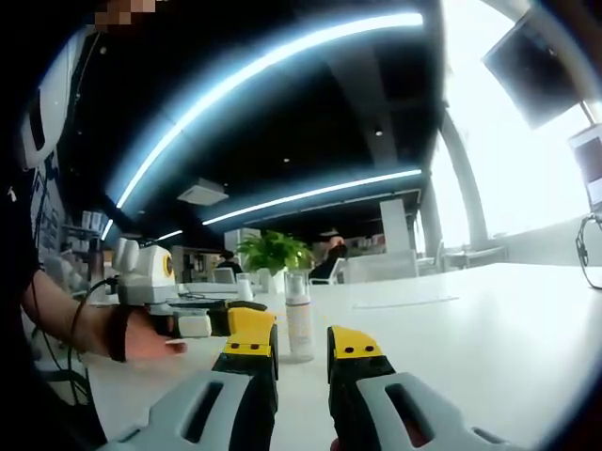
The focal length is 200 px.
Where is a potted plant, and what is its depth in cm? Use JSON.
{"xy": [272, 255], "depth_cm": 91.9}
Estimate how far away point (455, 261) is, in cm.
178.4
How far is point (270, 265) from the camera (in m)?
0.92
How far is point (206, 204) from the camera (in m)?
4.07
